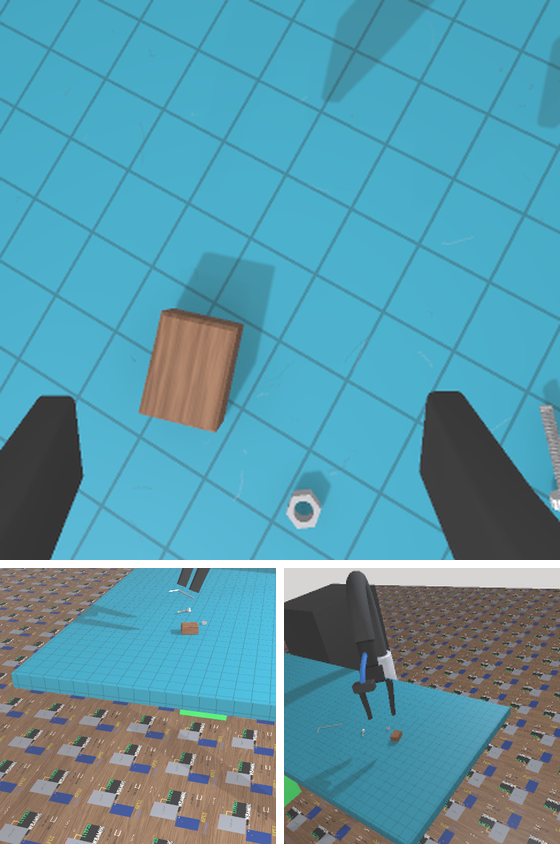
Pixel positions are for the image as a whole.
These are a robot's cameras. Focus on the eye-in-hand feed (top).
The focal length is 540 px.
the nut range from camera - 17 cm.
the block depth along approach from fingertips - 6 cm.
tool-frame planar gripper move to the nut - 1 cm to the right, then 7 cm down.
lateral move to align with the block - 2 cm to the left.
